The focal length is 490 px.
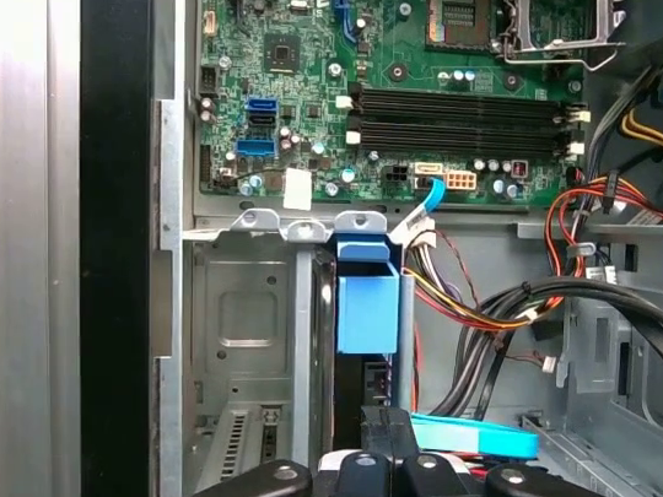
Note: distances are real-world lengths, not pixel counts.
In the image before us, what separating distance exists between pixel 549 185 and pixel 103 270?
28.0cm

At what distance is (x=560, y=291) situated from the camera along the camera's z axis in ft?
0.872

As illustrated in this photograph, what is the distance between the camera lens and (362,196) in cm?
30.4

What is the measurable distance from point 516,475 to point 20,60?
1.122 ft

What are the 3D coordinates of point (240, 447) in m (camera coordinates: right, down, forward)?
(-0.048, 0.105, 0.258)

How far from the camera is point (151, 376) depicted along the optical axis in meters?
0.144

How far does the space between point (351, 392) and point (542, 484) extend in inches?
2.94

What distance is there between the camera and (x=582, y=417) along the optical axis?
31.4 centimetres

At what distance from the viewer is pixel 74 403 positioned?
0.311 m

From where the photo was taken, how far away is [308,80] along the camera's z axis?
298 millimetres

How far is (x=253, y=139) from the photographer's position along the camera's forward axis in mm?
295

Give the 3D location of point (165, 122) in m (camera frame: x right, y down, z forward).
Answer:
(-0.049, -0.037, 0.144)

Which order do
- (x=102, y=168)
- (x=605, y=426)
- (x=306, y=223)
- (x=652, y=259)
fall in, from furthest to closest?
(x=605, y=426)
(x=652, y=259)
(x=306, y=223)
(x=102, y=168)

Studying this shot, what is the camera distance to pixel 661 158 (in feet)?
1.090

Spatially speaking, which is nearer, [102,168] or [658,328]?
[102,168]

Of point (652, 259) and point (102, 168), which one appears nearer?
point (102, 168)

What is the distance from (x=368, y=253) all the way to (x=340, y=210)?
0.154 m

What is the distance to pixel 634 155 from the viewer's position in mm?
330

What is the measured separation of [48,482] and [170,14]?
0.306 metres

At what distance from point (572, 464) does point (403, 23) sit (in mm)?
281

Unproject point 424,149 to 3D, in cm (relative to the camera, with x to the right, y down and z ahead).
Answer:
(5.8, -6.2, 30.3)

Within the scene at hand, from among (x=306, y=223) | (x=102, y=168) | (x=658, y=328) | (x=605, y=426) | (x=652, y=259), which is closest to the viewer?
(x=102, y=168)

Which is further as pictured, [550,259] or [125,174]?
[550,259]
